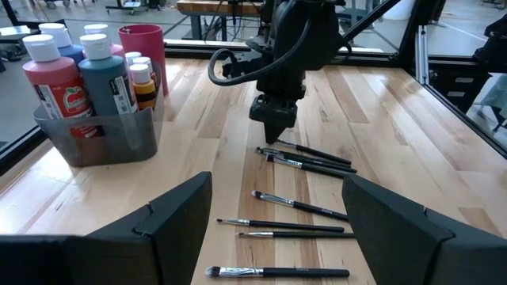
How much approach distance remains between the fingertips and the bin at (101,141) in inches? Return JSON.
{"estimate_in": 8.6}
State the lateral offset of the bin at (101,141) with respect to the gripper tips. (in inches) Return JSON. Use signs: + is right.
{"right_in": -8.4}
